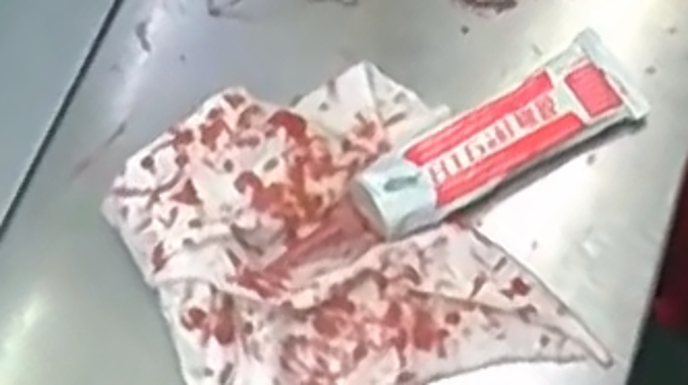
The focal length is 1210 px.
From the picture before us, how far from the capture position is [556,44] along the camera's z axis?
1.447ft

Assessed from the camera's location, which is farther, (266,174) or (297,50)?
(297,50)

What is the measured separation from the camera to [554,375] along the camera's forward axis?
0.398 metres

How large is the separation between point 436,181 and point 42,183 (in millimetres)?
143

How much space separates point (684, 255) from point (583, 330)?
25.69 inches

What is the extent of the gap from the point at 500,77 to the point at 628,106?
4.7cm

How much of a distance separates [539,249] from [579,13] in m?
0.093

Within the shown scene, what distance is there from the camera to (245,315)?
396 millimetres

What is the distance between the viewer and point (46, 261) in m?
0.426

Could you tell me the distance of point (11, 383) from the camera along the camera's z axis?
0.408 meters

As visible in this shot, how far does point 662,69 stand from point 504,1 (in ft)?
0.207

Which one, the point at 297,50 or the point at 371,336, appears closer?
the point at 371,336

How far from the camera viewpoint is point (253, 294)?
0.391 m

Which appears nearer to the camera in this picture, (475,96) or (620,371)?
(620,371)

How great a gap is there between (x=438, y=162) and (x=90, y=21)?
0.491 ft

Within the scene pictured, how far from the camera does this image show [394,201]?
39.6 cm

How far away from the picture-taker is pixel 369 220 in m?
0.399

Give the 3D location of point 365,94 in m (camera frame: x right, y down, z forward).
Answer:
(0.008, -0.035, 0.430)

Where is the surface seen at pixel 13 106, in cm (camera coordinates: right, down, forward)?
(-12.3, -3.2, 45.2)

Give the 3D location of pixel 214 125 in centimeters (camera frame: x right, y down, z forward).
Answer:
(-4.3, -2.3, 40.6)

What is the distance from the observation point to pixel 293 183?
1.318ft
